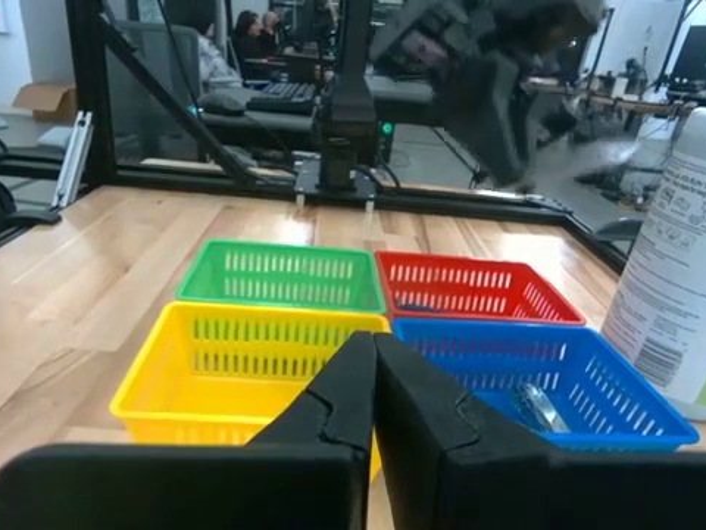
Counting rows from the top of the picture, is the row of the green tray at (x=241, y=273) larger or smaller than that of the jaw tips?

smaller

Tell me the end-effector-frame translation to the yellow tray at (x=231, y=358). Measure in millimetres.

84 millimetres to the left, 124 millimetres down, 200 millimetres forward

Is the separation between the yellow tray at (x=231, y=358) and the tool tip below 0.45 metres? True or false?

true

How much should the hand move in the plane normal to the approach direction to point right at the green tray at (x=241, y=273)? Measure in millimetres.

97 millimetres to the left, 103 millimetres down

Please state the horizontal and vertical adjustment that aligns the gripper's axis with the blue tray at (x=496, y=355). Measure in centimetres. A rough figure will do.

11 centimetres to the right, 13 centimetres down

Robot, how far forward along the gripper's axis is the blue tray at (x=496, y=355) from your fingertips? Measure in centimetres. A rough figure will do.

21 centimetres

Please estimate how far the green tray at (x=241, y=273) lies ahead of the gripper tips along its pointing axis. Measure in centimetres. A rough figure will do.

31 centimetres

